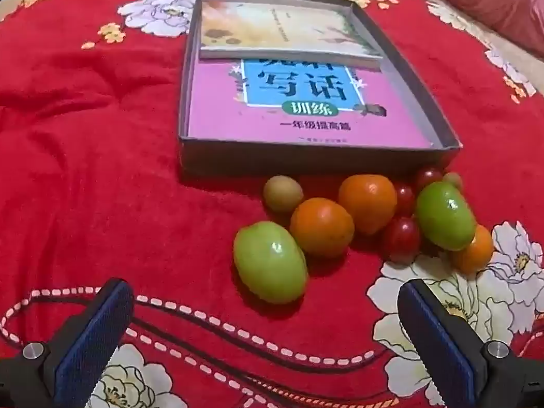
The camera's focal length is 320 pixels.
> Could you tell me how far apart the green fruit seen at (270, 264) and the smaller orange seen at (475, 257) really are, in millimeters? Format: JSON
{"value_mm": 155}
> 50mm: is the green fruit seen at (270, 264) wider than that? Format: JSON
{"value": false}
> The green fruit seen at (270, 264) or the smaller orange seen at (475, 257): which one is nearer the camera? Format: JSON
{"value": "green fruit"}
